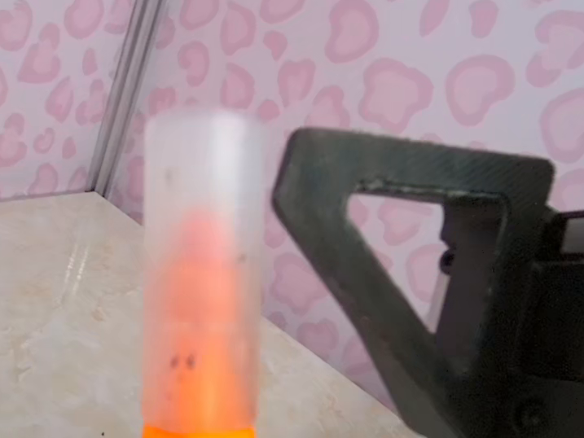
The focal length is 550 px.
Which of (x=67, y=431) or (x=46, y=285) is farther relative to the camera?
(x=46, y=285)

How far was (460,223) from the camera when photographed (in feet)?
0.475

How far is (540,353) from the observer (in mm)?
140

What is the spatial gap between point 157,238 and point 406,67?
2.334ft

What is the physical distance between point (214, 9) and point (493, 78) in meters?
0.380

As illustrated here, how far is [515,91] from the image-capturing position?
2.304 ft

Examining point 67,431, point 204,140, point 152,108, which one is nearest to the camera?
point 204,140

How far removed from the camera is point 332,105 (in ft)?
2.551

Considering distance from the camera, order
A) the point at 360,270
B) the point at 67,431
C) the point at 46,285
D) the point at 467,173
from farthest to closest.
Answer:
the point at 46,285, the point at 67,431, the point at 467,173, the point at 360,270

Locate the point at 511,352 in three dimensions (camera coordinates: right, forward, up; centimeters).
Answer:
(5.1, 13.9, -3.1)

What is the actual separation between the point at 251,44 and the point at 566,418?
74.6cm

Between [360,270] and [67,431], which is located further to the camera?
[67,431]

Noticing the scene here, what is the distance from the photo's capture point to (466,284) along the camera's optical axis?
0.452ft

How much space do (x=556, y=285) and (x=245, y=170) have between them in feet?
0.340

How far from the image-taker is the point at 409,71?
73.9 centimetres

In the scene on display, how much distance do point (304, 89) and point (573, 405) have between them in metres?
0.697

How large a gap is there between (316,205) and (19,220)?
0.692 m

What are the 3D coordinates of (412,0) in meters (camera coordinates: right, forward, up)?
(0.131, 0.731, 0.233)

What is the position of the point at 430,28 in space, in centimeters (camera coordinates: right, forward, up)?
(15.1, 72.6, 20.0)

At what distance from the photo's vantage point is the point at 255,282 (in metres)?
0.068

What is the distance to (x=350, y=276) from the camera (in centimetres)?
10.6

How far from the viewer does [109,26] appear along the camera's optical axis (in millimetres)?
811

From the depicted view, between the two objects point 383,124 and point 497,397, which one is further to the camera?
point 383,124
